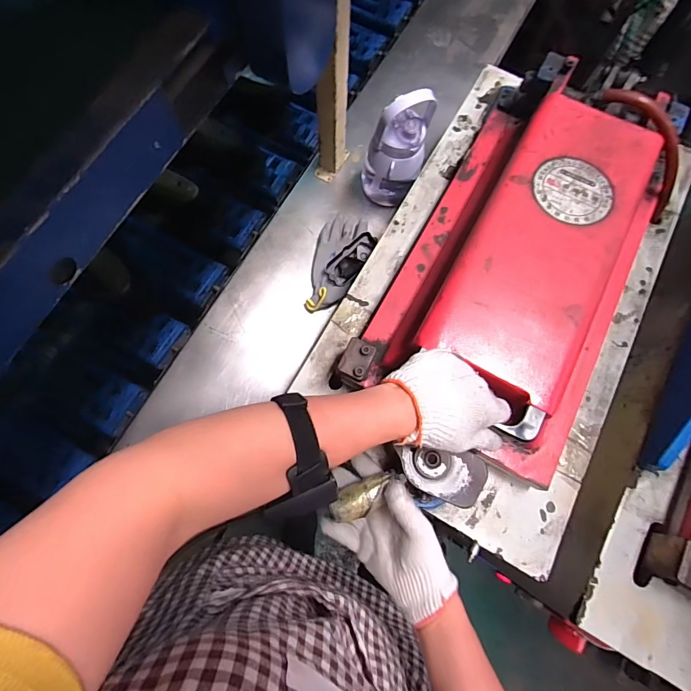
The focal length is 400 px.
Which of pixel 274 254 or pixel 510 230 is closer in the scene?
pixel 510 230

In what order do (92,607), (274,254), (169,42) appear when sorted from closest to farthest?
(92,607), (169,42), (274,254)

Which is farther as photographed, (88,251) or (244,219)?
(244,219)

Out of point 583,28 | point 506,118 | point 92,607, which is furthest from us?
point 583,28

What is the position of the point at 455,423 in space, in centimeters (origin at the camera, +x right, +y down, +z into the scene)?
(10.5, 7.4, 38.9)

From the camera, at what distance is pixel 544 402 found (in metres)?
0.43

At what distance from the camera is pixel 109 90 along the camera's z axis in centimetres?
36.1

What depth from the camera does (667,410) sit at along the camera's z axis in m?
0.55

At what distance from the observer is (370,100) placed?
2.904ft

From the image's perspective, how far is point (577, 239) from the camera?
488 millimetres

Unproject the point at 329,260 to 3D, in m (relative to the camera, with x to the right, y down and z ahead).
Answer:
(-0.030, -0.159, 0.747)

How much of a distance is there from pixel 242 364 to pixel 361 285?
10.66 inches

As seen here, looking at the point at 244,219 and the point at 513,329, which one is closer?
the point at 513,329

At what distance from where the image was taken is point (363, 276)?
605 millimetres

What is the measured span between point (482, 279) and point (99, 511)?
0.41 m

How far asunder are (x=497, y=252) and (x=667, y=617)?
484 millimetres

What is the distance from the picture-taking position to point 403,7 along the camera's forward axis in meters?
0.99

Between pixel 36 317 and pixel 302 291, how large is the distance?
0.44 meters

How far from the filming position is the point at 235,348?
2.378 feet

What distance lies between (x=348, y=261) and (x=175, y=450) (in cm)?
55.0

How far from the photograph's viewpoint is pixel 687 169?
69.1cm

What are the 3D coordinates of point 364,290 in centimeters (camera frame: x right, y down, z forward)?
(2.9, -8.3, 59.9)

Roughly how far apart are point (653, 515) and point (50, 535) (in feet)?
2.12
